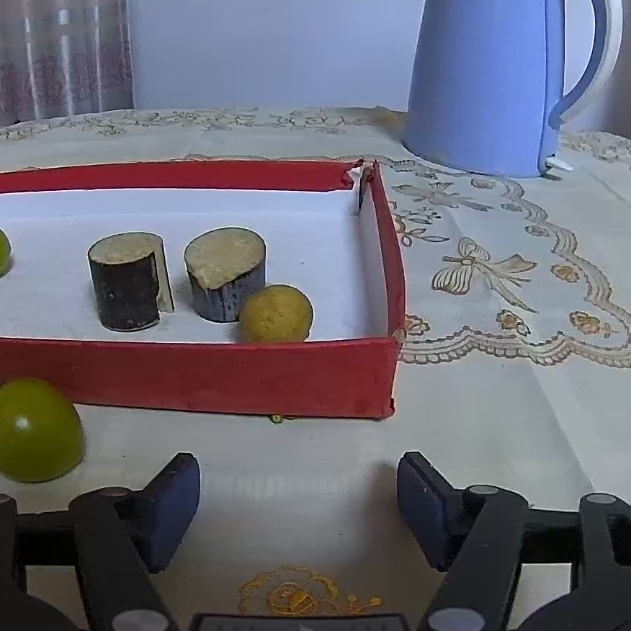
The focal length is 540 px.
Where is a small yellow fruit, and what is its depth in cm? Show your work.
Pixel: (277, 313)
Opposite edges: (239, 313), (312, 313)
Apparent size = 312 - 239 = 73 px
True size ~ 2.8 cm
Distance = focal length * true size / apparent size = 540 * 2.8 / 73 = 20.7 cm
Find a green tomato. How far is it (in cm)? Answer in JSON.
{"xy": [29, 430], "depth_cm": 15.0}
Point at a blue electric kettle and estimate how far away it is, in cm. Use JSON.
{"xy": [490, 105], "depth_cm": 42.3}
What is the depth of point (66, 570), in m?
0.12
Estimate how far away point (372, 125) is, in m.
0.57
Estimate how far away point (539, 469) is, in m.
0.17
